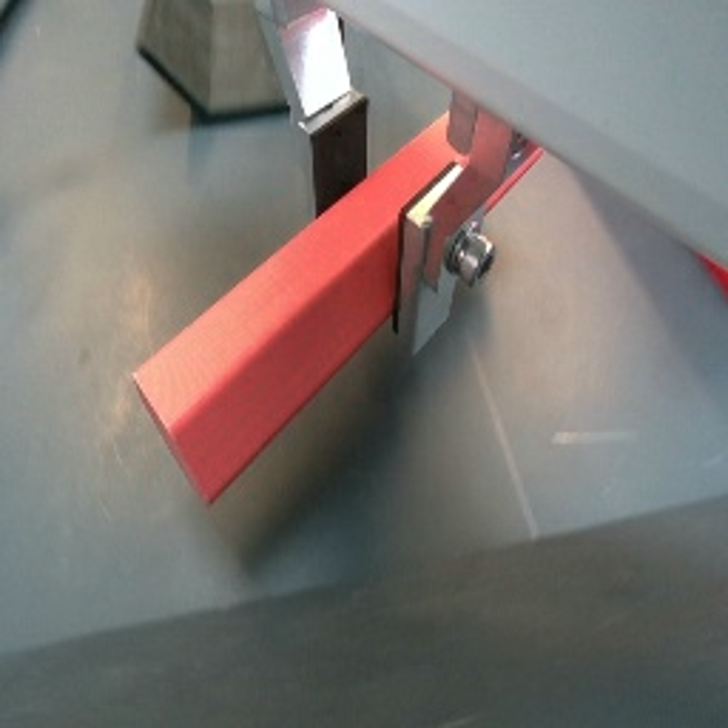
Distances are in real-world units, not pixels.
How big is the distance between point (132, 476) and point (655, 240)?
22.7 centimetres

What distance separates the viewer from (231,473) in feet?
0.402

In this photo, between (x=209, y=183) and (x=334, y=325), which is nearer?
(x=334, y=325)

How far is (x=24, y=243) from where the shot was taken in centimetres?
20.5

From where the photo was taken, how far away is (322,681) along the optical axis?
8.8 cm

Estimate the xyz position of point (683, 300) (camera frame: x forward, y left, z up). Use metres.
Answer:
(0.180, -0.135, 0.020)

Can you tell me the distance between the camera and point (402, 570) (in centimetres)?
13.0

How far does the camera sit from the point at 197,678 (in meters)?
0.094

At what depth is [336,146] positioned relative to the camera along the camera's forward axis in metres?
0.152

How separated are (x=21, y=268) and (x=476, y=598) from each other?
213mm

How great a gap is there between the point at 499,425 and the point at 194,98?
0.669 ft

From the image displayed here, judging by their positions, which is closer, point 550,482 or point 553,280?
point 550,482

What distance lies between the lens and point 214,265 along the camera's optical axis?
19.5cm

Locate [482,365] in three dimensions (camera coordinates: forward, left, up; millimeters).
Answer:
(166, -47, 0)

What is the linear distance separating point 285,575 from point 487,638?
61 millimetres

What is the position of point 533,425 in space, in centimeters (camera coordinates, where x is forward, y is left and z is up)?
(15.3, -6.1, -1.6)

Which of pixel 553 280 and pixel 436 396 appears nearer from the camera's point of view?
pixel 436 396

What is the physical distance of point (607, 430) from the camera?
15.1 cm

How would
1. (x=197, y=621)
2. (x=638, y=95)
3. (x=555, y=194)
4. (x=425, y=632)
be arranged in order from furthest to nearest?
(x=555, y=194)
(x=197, y=621)
(x=425, y=632)
(x=638, y=95)

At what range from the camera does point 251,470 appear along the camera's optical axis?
147 millimetres

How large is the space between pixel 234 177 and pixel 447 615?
18.9 cm

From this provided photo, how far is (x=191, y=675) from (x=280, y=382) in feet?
0.188

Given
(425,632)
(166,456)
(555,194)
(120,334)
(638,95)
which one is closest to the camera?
(638,95)
